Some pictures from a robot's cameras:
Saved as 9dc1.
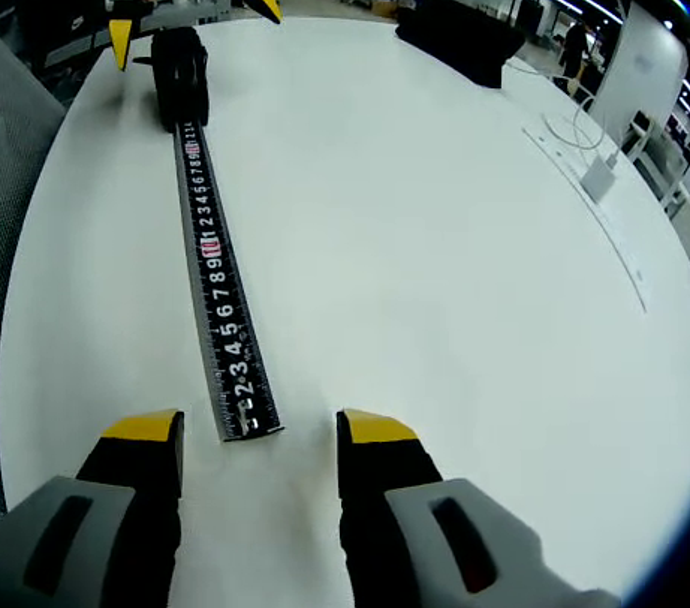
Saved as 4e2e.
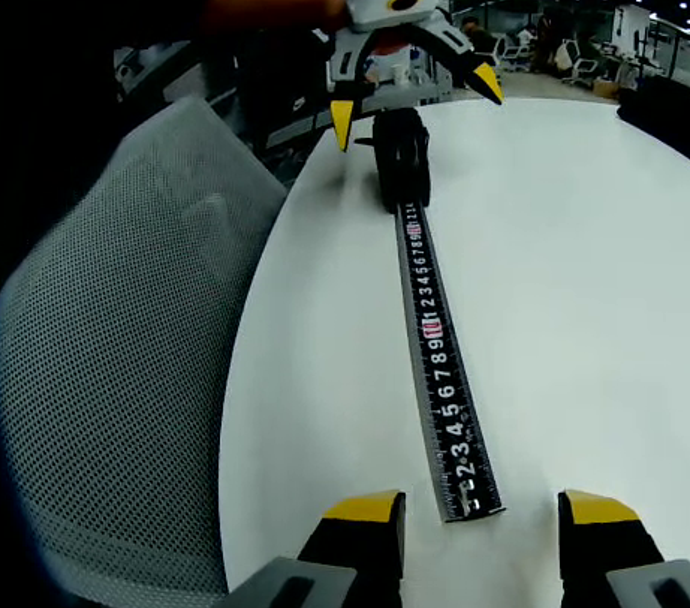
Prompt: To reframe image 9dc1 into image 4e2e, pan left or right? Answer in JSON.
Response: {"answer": "left"}

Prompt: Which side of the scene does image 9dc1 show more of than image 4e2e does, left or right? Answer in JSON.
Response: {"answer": "right"}

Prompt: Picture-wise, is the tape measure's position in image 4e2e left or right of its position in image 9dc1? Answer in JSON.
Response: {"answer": "right"}

